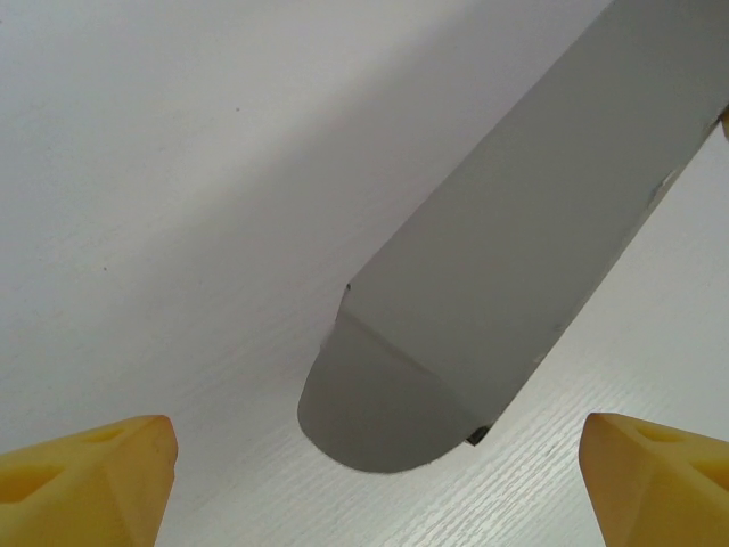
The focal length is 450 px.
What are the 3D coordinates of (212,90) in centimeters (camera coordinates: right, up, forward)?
(-7.1, 8.7, 21.2)

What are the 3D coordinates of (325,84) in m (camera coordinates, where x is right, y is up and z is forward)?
(-0.018, 0.094, 0.223)

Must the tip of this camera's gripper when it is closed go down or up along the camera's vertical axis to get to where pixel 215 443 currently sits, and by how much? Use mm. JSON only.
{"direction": "down", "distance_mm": 34}

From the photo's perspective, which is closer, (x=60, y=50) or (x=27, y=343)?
(x=27, y=343)

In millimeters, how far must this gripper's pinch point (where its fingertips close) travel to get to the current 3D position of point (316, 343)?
103

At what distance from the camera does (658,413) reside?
21.0cm

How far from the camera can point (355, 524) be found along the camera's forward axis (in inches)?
7.07

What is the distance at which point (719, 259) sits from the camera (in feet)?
0.77

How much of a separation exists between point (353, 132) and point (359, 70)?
0.119ft

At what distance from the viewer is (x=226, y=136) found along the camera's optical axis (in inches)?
8.18

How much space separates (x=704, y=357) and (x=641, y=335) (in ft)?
0.12

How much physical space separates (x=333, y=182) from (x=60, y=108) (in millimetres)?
126

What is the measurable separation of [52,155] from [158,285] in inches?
2.94

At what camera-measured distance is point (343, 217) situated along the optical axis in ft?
0.68

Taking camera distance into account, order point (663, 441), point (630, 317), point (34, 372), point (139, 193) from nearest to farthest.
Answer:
point (663, 441) < point (34, 372) < point (139, 193) < point (630, 317)

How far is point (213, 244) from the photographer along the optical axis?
19.6 centimetres

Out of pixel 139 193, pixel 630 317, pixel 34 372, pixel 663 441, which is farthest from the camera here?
pixel 630 317

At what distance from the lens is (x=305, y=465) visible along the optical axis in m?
0.18

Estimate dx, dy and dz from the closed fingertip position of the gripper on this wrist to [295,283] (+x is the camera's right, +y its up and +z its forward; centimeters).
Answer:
(-3.1, 3.0, 10.5)

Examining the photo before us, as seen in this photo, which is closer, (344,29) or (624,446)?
(624,446)

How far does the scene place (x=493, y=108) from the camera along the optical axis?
0.24m

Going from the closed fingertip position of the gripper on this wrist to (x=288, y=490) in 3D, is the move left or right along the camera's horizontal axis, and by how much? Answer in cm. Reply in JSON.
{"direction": "left", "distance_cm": 3.1}

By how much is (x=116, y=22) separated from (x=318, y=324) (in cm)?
17.4

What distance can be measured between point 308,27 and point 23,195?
6.08 inches

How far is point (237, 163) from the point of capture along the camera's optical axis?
0.21 metres

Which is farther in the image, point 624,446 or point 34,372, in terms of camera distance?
point 34,372

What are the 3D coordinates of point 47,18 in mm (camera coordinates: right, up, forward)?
(-146, 118, 206)
